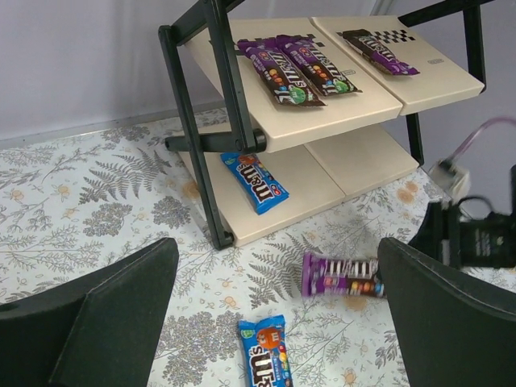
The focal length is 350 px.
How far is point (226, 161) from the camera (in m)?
0.599
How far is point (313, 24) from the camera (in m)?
0.586
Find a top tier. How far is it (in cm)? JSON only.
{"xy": [293, 125], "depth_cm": 38.9}
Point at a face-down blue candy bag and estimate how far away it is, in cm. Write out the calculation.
Position in the image: (262, 334)
Opposite edges: (245, 356), (286, 350)
Span in the image = sqrt((286 - 245)^2 + (356 - 350)^2) = 41 px
True span ≈ 5.1 cm
Distance from the camera = focal length * true span / span in the image = 350 * 5.1 / 41 = 43.5 cm
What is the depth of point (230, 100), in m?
0.358
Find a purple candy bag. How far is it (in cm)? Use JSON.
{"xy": [364, 43], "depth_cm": 54.6}
